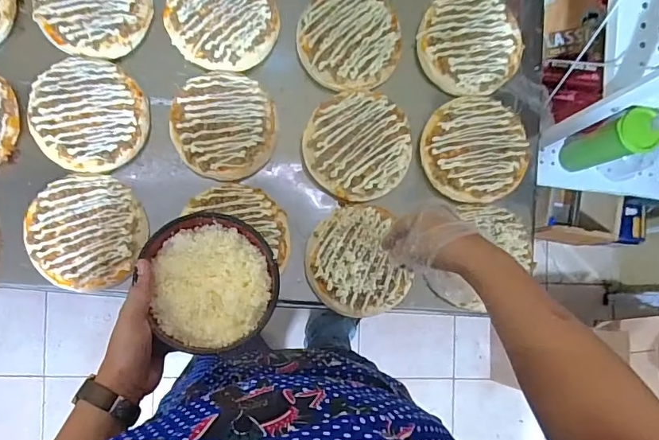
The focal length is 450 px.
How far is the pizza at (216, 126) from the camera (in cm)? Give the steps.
Edges: (222, 72), (222, 181)
Real span ~ 14.8 cm
Span in pixels = 181 - 72 = 109 px
Distance = focal length * real span / span in pixels = 450 * 14.8 / 109 = 61.1 cm
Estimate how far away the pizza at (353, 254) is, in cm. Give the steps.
Edges: (359, 204), (359, 318)
Real span ~ 15.4 cm
Span in pixels = 318 - 204 = 114 px
Distance = focal length * real span / span in pixels = 450 * 15.4 / 114 = 60.8 cm
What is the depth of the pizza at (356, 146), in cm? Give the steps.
Edges: (300, 146), (412, 146)
Real span ~ 15.5 cm
Span in pixels = 412 - 300 = 112 px
Distance = focal length * real span / span in pixels = 450 * 15.5 / 112 = 62.3 cm
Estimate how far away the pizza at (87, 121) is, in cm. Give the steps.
Edges: (26, 115), (149, 115)
Real span ~ 16.2 cm
Span in pixels = 149 - 26 = 123 px
Distance = focal length * real span / span in pixels = 450 * 16.2 / 123 = 59.3 cm
